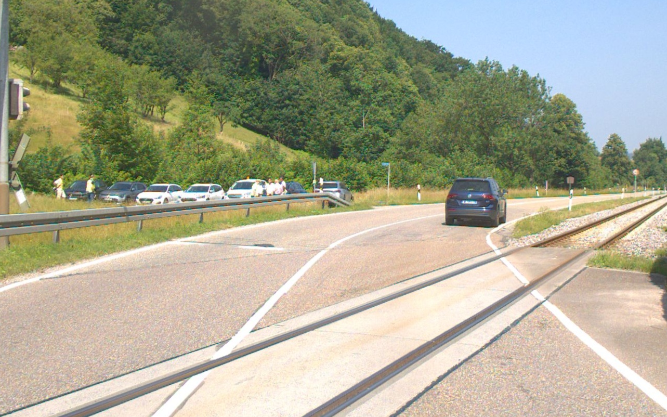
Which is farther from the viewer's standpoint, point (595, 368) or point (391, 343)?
point (391, 343)

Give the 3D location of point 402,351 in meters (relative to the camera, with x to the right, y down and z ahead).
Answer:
(0.59, 1.15, 7.15)

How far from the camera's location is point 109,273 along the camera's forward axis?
1182 centimetres

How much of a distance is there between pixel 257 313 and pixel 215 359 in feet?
6.86

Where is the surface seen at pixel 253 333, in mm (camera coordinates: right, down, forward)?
(-745, 1108, 7905)

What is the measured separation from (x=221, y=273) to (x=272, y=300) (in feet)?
8.48

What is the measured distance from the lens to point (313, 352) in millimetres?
7061

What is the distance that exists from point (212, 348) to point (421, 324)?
2.29 meters

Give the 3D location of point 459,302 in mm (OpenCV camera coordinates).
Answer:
(1487, 1065, 9945)

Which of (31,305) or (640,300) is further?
(640,300)

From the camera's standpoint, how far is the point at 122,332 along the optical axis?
25.9 feet

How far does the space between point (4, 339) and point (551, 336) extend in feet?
16.3

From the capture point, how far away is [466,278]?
12.2 meters

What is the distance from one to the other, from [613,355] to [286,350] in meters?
2.80

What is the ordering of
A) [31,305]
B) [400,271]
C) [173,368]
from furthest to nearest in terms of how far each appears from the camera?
[400,271]
[31,305]
[173,368]

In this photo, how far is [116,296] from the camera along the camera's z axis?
32.9 ft

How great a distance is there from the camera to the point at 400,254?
15830 mm

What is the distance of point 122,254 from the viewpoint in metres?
14.2

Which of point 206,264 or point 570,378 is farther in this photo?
point 206,264

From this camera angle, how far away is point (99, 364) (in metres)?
6.66

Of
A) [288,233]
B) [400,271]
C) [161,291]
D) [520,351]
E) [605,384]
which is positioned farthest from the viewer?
[288,233]

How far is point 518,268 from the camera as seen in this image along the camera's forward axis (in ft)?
45.0

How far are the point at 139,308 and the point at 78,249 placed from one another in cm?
495
